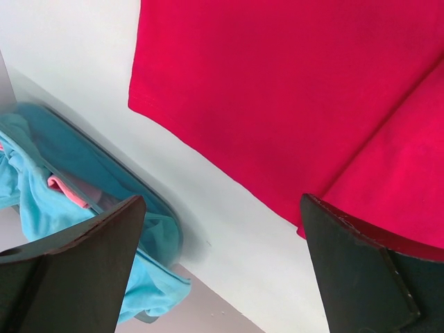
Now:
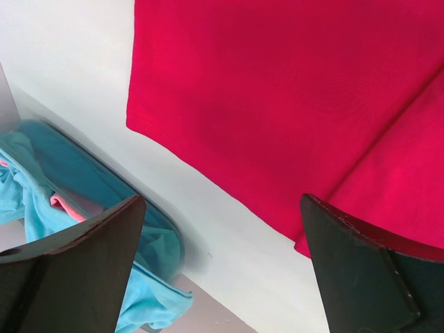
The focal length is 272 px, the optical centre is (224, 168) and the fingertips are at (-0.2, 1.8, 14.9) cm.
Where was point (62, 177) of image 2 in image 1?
[60, 159]
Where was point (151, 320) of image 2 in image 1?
[148, 307]
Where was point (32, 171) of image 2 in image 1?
[30, 152]
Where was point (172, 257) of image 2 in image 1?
[170, 243]
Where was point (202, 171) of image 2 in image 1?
[205, 155]
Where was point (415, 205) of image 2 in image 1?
[424, 185]
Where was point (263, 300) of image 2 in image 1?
[262, 290]
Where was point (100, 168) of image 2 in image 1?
[98, 152]
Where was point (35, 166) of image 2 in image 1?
[32, 147]
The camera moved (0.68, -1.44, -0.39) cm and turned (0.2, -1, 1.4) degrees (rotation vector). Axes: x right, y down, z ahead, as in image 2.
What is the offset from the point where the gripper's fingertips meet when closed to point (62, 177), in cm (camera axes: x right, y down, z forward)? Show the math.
In image 1: (60, 159)
Lens distortion: small
With the camera's turn undone = (60, 159) rotated by (-0.2, 1, -1.4) degrees = (66, 164)
Disparity in y = 164 − 177 = -13 px
Pixels from centre = 164 − 168 = -4 px
Depth = (focal length × move down − pixels from centre × move ahead) ÷ disparity = (272 × (-1.44) − (-4) × (-0.39)) ÷ (-13) = (-391.68 − 1.56) ÷ (-13) = -393.24 ÷ (-13) = 30.2 cm
Right of the camera ≈ -18.1 cm
Down from the camera ≈ 1.0 cm
From the fingertips = (right, down, depth) − fingertips = (-18.1, 1.0, 30.2) − (-0.2, 1.8, 14.9) = (-17.9, -0.8, 15.3) cm
Between the fingers? no
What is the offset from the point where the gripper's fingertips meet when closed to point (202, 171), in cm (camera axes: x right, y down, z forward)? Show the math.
In image 1: (205, 155)
Lens distortion: small
With the camera's turn undone = (205, 155) rotated by (-0.2, 1, -1.4) degrees = (209, 156)
Disparity in y = 156 − 171 = -15 px
Pixels from centre = 156 − 168 = -12 px
Depth = (focal length × move down − pixels from centre × move ahead) ÷ disparity = (272 × (-1.44) − (-12) × (-0.39)) ÷ (-15) = (-391.68 − 4.68) ÷ (-15) = -396.36 ÷ (-15) = 26.4 cm
Right of the camera = (x − centre x) × depth ÷ focal length = (202 − 224) × 26.4 ÷ 272 = -2.1 cm
Down from the camera = (y − centre y) × depth ÷ focal length = (171 − 168) × 26.4 ÷ 272 = 0.3 cm
From the fingertips = (right, down, depth) − fingertips = (-2.1, 0.3, 26.4) − (-0.2, 1.8, 14.9) = (-1.9, -1.5, 11.5) cm
Between the fingers? no
